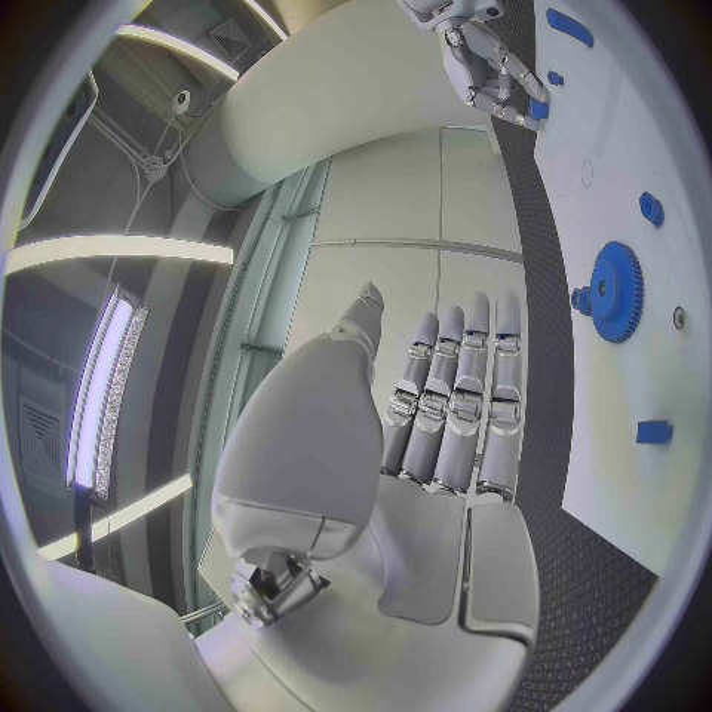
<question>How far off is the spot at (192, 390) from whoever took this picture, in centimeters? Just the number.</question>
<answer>125.1</answer>
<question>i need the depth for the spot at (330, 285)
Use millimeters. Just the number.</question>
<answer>1077</answer>
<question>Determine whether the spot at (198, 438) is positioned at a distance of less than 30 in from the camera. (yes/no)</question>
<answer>No</answer>
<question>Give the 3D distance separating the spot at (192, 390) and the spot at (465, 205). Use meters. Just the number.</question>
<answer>2.082</answer>
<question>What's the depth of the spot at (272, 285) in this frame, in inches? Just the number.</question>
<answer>66.8</answer>
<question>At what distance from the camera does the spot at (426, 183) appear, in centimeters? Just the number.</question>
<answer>97.1</answer>
